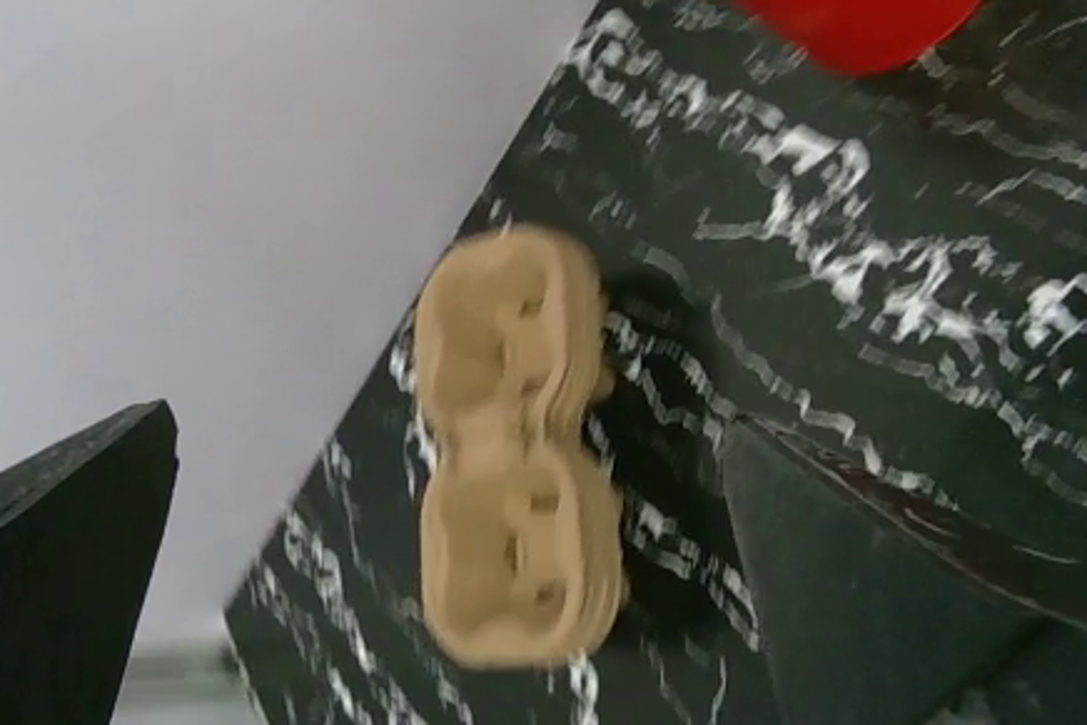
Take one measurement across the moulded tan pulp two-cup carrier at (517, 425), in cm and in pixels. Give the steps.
Actual size: about 21.5 cm
Opposite edges: (511, 227), (526, 663)
Apparent size = sqrt((526 - 511)^2 + (663 - 227)^2) = 436 px
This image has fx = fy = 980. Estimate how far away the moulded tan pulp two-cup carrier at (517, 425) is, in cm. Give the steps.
Depth = focal length * actual size / apparent size = 980 * 21.5 / 436 = 48.3 cm
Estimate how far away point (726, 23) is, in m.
0.52
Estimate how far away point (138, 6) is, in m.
0.46
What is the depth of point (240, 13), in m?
0.48
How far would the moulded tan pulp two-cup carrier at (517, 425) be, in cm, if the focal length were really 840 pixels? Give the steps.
Depth = focal length * actual size / apparent size = 840 * 21.5 / 436 = 41.4 cm
